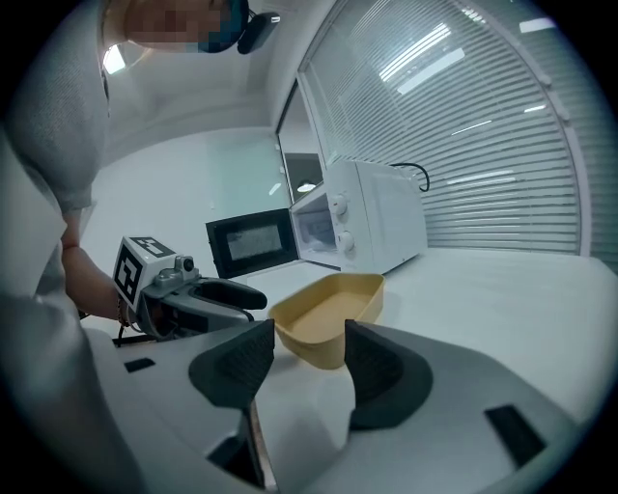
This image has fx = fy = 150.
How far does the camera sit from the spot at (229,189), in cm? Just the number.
151.4
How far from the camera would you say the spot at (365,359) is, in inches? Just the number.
2.6
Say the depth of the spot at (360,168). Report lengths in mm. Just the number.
255
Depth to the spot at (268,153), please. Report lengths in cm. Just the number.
166.5
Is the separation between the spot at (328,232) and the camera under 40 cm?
No.
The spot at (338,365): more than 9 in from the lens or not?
No.
